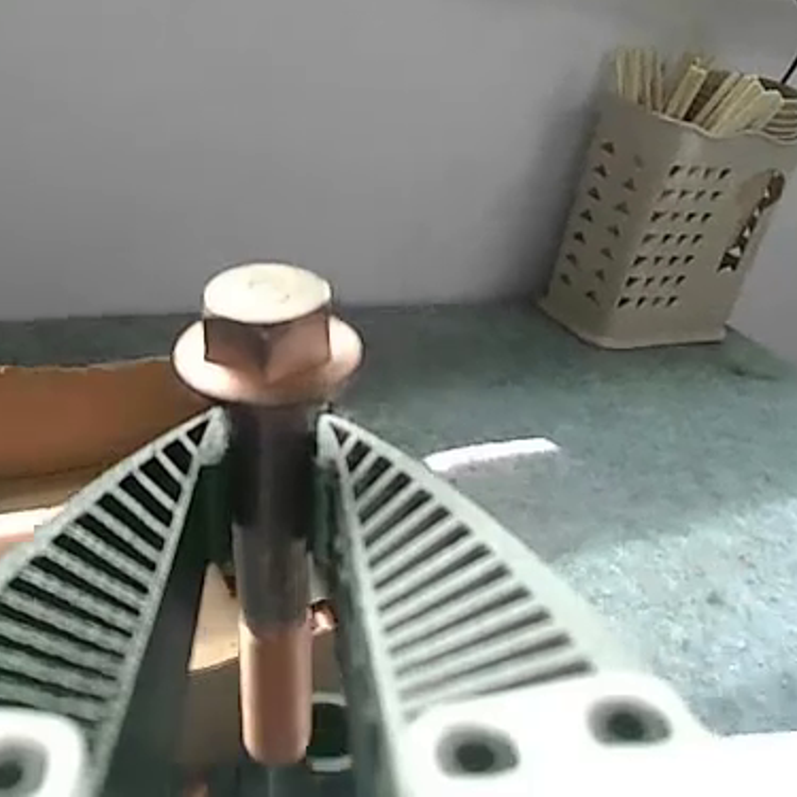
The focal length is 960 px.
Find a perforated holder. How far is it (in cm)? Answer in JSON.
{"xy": [672, 211], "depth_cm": 63.1}
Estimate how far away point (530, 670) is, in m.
0.083
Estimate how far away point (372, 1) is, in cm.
53.1
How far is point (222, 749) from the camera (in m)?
0.280
